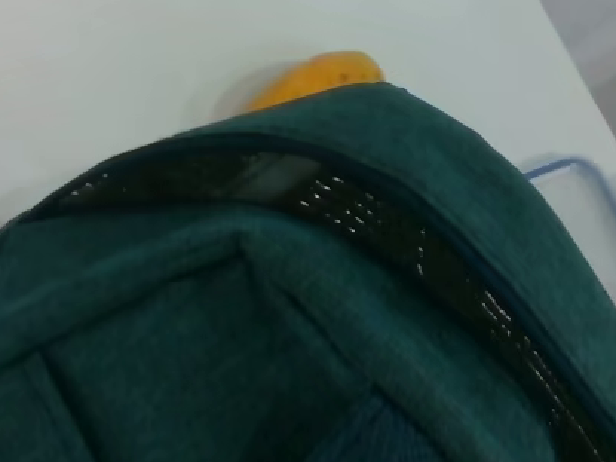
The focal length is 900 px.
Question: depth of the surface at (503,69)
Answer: about 75.5 cm

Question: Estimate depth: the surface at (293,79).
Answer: about 44.7 cm

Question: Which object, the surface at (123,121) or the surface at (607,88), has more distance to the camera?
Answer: the surface at (607,88)

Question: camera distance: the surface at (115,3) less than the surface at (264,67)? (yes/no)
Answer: yes

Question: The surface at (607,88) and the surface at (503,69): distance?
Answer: about 95.9 cm

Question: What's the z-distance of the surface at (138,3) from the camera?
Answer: about 43.8 cm

